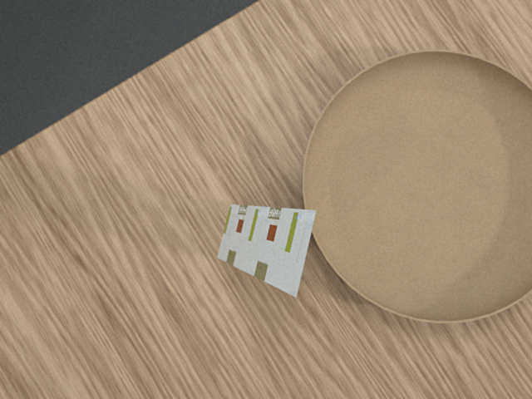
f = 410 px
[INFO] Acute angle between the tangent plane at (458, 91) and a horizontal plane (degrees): 21
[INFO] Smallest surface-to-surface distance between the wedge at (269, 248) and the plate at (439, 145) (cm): 0.6
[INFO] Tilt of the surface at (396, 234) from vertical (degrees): 90
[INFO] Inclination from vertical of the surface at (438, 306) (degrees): 55
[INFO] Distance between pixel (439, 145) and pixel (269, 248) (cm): 17.6
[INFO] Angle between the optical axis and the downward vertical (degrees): 5
